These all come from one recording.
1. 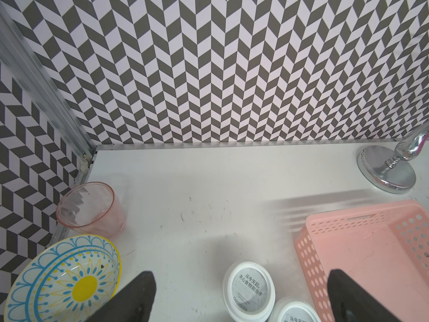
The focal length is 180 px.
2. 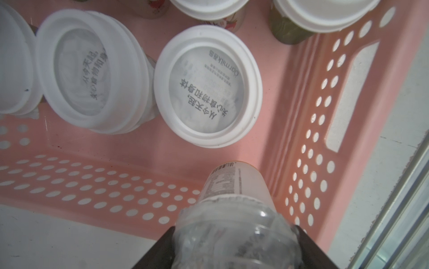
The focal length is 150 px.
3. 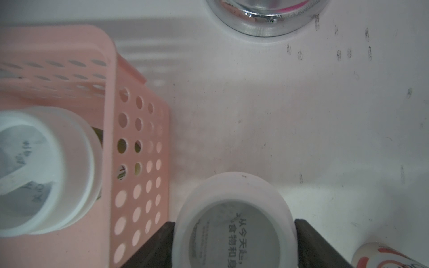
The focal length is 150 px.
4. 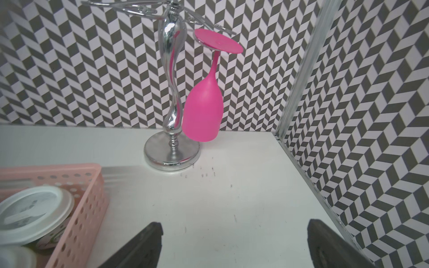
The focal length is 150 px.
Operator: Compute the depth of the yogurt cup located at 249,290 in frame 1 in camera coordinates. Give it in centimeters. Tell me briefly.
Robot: 23.5 cm from the camera.
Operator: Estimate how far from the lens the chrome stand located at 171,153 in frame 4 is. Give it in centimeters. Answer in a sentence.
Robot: Its depth is about 39.6 cm.
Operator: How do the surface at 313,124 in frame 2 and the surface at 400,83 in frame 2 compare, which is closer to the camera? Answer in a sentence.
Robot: The surface at 400,83 in frame 2 is the nearer one.
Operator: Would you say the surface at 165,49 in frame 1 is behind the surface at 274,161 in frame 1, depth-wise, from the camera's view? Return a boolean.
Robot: false
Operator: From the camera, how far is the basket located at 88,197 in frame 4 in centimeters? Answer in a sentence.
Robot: I'd say 21.1 cm.
